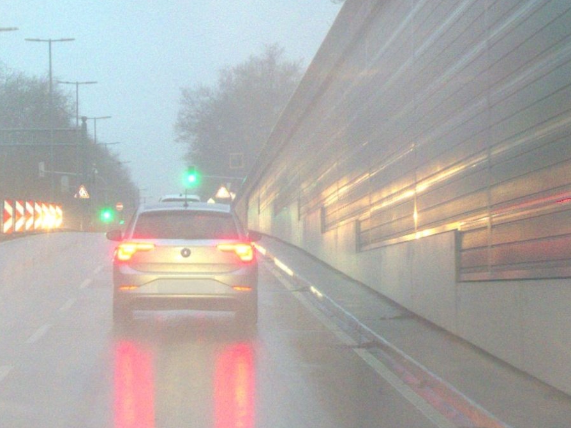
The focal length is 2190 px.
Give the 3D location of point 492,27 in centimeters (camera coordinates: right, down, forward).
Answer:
(185, -166, 1962)

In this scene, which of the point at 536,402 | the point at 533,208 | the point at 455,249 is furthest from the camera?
the point at 455,249

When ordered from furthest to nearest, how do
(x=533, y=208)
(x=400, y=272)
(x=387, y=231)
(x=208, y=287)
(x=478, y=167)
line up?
(x=387, y=231)
(x=400, y=272)
(x=208, y=287)
(x=478, y=167)
(x=533, y=208)

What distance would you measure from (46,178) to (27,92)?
1008 centimetres

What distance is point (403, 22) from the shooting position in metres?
28.2

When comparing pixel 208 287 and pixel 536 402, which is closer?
pixel 536 402

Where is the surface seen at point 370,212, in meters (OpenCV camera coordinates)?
(1.32, -0.03, 33.81)

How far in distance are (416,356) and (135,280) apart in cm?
516

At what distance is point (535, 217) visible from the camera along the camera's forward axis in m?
17.6

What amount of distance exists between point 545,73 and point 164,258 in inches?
336

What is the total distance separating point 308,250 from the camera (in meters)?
24.3

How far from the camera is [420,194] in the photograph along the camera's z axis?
2649 cm

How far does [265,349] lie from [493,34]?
611cm

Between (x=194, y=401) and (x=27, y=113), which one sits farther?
(x=27, y=113)

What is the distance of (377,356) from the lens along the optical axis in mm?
21603

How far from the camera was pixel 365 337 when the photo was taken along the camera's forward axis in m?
24.3

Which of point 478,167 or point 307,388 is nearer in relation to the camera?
point 478,167

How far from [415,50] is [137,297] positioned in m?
4.98

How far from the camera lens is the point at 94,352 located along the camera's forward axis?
79.7 feet

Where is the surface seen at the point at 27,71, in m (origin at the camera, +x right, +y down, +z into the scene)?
(-7.84, -4.31, 66.26)

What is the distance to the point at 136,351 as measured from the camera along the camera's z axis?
24.3 m

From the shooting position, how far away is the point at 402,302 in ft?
95.1

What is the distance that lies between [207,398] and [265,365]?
0.75 meters
